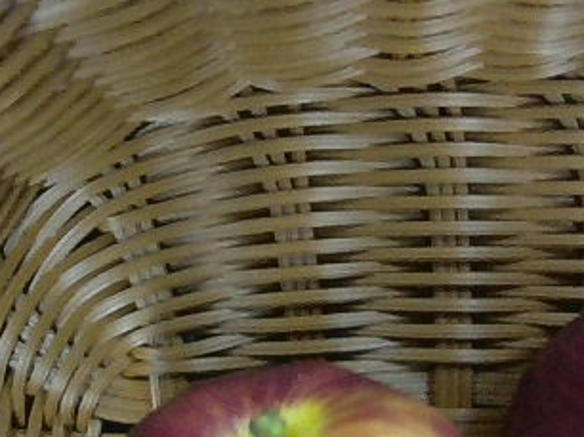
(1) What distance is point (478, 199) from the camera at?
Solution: Approx. 19.7 centimeters.
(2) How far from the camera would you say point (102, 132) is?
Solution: Approx. 17.7 centimeters.
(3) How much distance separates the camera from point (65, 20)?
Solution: Approx. 14.2 centimeters.
